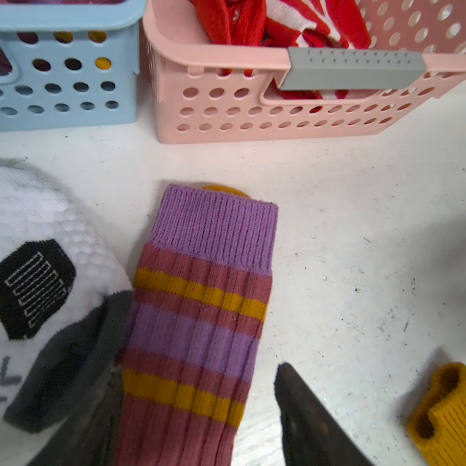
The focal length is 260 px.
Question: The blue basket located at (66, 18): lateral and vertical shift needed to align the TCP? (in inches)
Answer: left: 2.0 in / up: 4.4 in

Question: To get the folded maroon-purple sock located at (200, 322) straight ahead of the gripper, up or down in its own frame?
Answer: down

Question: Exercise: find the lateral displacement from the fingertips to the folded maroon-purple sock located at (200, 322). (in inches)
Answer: right: 0.1 in

